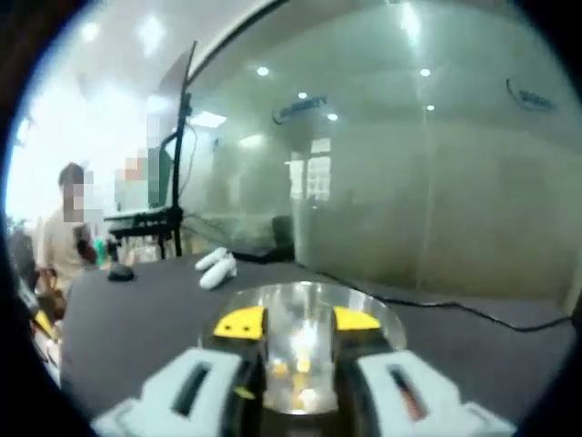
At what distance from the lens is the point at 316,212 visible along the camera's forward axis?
22.91 inches

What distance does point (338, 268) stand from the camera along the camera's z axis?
0.552m

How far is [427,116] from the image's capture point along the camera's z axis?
0.328 m

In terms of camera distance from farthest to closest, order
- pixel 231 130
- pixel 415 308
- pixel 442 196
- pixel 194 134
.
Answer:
pixel 194 134 > pixel 231 130 > pixel 442 196 > pixel 415 308

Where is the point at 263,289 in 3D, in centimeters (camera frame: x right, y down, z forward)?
(-4.8, 9.1, 23.8)

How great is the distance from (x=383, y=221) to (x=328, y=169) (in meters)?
0.213

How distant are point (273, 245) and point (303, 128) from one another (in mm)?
434

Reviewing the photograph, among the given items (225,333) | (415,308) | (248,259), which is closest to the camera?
(225,333)

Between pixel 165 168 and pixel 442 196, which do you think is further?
pixel 165 168

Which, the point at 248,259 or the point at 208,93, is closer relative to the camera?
the point at 248,259

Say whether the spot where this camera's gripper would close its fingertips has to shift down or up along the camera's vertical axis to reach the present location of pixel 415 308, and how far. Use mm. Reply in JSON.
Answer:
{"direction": "down", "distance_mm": 122}

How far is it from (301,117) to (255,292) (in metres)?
0.551

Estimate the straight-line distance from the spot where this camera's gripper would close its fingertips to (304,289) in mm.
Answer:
130

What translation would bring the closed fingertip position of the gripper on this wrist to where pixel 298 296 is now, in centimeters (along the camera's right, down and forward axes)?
(-1.3, 4.7, 11.6)

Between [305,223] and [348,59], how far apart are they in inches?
22.18

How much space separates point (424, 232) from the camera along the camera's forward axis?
378 millimetres

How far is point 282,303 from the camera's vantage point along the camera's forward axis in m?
0.233

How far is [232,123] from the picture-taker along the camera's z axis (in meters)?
0.802

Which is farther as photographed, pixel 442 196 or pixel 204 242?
pixel 204 242

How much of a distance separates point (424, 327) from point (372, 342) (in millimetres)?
286

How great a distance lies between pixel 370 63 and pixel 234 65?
0.829 m

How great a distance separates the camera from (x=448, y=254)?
336 millimetres

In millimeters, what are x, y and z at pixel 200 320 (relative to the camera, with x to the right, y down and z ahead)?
(-175, 176, 271)

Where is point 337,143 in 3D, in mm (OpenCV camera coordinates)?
(108, -217, 503)

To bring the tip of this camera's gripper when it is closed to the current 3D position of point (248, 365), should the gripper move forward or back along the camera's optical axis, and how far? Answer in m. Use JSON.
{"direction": "back", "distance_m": 0.076}

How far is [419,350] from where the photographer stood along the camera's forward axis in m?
0.189

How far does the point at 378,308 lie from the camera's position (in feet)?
0.634
